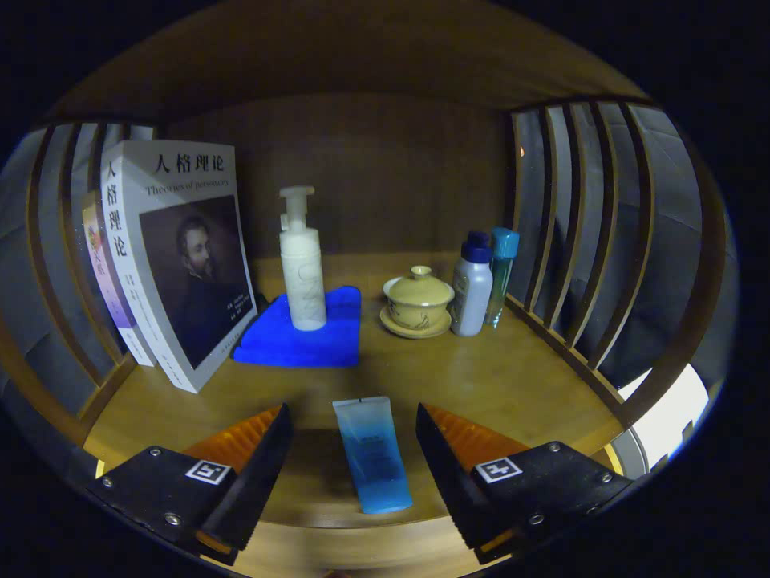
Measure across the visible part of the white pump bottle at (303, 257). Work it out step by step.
Physical span ≈ 4.2 cm
Edge pixels: (281, 260), (321, 256)
Apparent span = √((321 − 281)² + (260 − 256)²) = 40 px
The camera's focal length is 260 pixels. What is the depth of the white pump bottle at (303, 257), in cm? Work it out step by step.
Depth = focal length × physical span ÷ apparent span = 260 × 4.2 ÷ 40 = 27.3 cm
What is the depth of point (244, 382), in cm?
23.6
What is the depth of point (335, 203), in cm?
33.2
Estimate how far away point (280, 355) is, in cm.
26.1
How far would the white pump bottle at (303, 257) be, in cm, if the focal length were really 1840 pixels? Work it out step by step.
Depth = focal length × physical span ÷ apparent span = 1840 × 4.2 ÷ 40 = 193.2 cm
